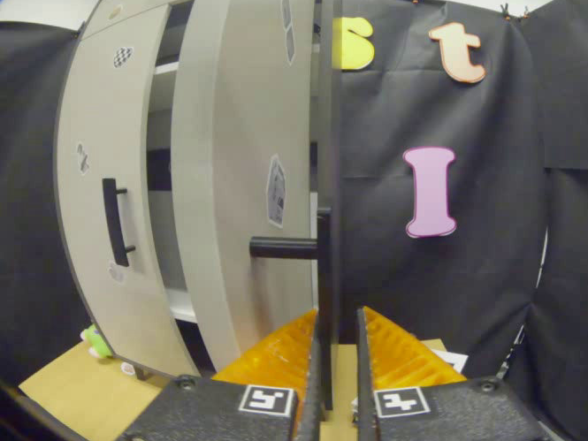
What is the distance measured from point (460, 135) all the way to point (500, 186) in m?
0.243

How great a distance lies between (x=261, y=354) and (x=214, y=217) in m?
0.064

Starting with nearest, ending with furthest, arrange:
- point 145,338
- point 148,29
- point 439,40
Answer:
point 148,29, point 145,338, point 439,40

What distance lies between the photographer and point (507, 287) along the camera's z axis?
2.711 feet

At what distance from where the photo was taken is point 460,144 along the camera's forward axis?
760 mm

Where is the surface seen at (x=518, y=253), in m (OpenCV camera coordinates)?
(0.803, 0.155, 0.787)

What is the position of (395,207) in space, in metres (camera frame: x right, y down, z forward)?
(0.319, -0.046, 0.850)

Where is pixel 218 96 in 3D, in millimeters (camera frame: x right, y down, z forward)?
(-27, -47, 86)

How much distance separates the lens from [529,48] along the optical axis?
593 mm

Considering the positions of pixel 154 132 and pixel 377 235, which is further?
pixel 377 235

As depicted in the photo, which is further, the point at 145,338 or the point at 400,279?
the point at 400,279

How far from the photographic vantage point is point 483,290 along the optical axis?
0.855 metres

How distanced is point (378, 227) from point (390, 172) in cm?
20.2

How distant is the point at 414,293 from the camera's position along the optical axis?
91.1 centimetres

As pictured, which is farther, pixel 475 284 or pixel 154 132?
pixel 475 284

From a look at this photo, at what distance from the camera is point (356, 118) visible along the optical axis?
2.611 feet

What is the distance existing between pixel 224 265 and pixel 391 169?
0.824 m

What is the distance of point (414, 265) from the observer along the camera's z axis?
885 mm

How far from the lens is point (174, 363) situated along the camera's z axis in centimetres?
48.9

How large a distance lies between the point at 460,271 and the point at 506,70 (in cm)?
86.3

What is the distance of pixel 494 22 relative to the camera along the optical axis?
614 mm

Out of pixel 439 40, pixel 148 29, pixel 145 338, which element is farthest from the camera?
pixel 439 40

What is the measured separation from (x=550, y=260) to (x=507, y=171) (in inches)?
16.59
